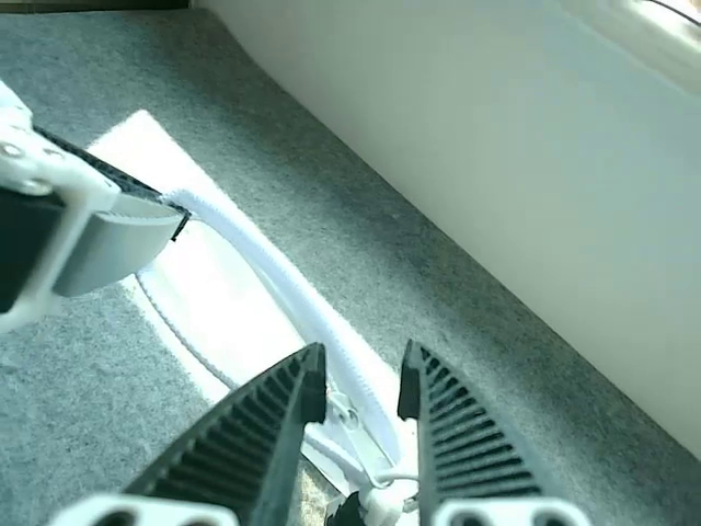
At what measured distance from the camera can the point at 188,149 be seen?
19.62 inches

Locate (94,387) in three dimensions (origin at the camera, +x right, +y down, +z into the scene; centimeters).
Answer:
(-17.3, 8.0, 31.8)

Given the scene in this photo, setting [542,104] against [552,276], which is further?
[552,276]

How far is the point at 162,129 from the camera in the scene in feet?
1.655

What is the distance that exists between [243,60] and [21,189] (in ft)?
1.910

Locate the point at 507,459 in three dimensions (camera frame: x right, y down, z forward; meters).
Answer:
(0.025, 0.034, 0.087)

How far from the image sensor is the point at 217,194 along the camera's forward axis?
18.58 inches

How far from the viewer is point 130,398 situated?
0.322 m

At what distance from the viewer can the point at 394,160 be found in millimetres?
547

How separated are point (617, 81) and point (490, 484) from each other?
0.375m

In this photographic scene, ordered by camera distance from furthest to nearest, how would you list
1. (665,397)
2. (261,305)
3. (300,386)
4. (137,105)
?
(137,105) > (665,397) > (261,305) > (300,386)

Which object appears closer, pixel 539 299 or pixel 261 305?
pixel 261 305

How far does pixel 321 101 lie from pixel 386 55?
11.2 cm

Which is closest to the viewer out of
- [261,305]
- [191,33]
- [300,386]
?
[300,386]

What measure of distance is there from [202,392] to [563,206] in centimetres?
33.6

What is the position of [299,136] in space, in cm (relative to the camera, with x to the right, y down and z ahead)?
(-7.5, -14.8, 57.4)

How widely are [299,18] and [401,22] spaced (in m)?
0.145

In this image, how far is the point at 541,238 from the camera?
0.466 m

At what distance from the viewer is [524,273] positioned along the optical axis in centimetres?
49.3

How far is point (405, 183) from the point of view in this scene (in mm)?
548

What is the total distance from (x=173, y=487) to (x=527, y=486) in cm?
5.7

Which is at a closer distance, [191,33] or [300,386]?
[300,386]

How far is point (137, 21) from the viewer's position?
2.027ft
